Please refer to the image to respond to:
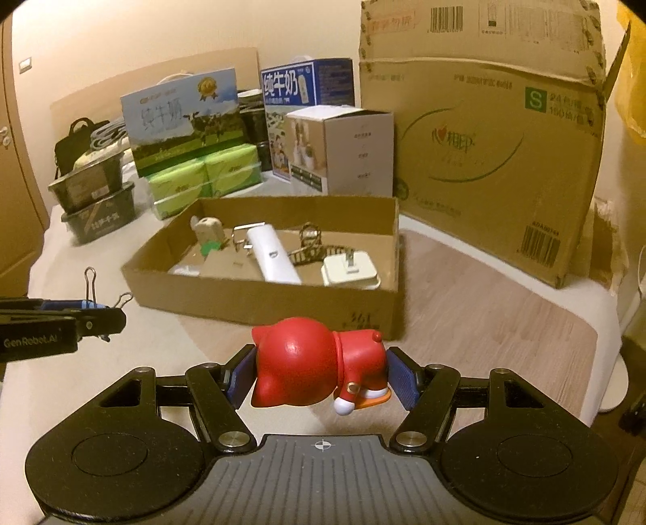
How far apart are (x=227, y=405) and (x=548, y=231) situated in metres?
0.405

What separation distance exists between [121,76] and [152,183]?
129.7 centimetres

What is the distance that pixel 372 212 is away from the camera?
43.6cm

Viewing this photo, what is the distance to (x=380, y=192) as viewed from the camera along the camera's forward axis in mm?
483

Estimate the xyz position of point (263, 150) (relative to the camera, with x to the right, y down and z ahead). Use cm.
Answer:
(-14.9, -32.9, 71.2)

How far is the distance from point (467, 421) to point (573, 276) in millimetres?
319

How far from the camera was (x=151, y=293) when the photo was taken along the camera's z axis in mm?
335

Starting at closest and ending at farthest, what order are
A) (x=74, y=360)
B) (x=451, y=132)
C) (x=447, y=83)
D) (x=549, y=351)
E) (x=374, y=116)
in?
(x=549, y=351), (x=74, y=360), (x=447, y=83), (x=451, y=132), (x=374, y=116)

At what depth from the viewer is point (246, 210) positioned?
0.478 meters

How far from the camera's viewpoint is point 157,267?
0.395 m

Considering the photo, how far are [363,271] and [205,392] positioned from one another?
0.277m

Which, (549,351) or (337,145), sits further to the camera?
(337,145)

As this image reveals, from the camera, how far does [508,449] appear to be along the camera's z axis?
0.155 ft

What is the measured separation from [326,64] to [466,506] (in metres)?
0.584

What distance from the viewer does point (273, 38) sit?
4.399 feet

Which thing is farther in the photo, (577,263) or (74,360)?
(577,263)

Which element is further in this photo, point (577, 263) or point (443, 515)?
point (577, 263)

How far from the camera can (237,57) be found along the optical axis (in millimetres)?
1454

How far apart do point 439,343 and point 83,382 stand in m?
0.405

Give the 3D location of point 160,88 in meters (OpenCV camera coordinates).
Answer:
(-0.344, -0.408, 0.481)

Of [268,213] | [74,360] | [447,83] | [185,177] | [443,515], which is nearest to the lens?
[443,515]

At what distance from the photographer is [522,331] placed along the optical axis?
28.1cm

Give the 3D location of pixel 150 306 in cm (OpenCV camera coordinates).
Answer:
(-22.7, 3.5, 35.4)
